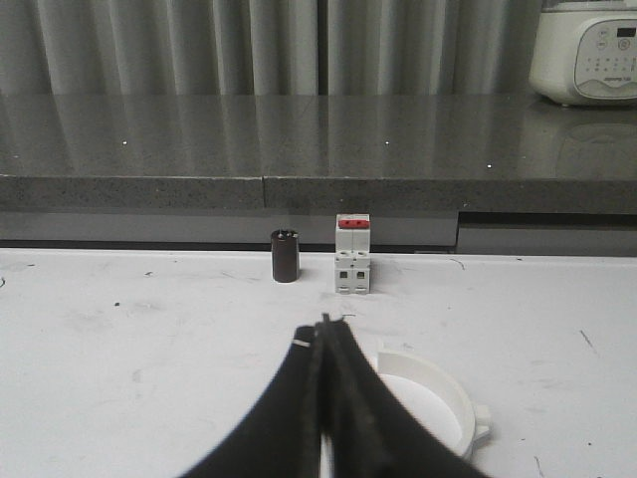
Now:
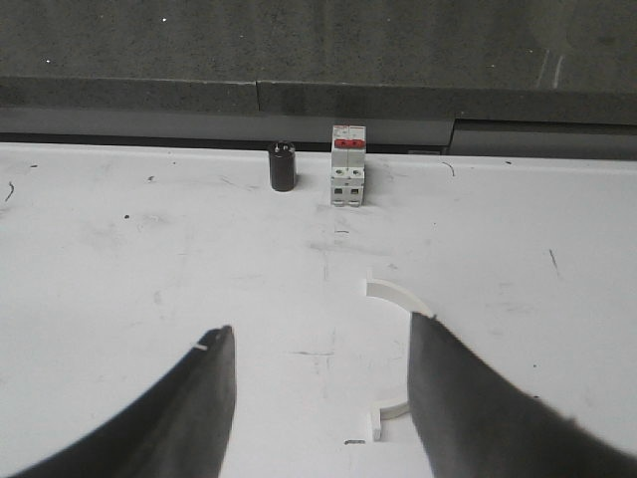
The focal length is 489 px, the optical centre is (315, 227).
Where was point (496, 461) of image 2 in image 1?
on the gripper
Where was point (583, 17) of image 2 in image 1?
[568, 139]
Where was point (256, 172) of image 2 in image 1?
[258, 268]
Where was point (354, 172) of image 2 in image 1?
[360, 254]
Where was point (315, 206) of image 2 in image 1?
[319, 294]
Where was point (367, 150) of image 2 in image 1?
[372, 250]
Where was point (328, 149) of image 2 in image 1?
[333, 246]
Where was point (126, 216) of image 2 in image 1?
[117, 304]
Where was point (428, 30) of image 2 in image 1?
[424, 147]
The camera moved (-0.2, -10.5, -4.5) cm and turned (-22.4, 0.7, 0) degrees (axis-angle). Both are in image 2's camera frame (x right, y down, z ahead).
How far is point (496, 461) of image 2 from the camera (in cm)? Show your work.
Same point in image 1: it moves with the camera, so can't triangulate
Depth by eye ≈ 6.5 cm
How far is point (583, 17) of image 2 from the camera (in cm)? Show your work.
Same point in image 1: (568, 139)
Lens distortion: small
Without the rotation = (568, 139) rotated by (22.4, -0.7, 0) degrees = (602, -84)
Shift in y = -84 - 17 = -101 px
Pixels from centre = -84 - 227 = -311 px
Depth = (focal length · move down - pixels from centre · move ahead) / shift = (489 · (-10.5) - (-311) · (-4.5)) / (-101) = (-5134.5 - 1399.5) / (-101) = -6534 / (-101) = 64.7 cm
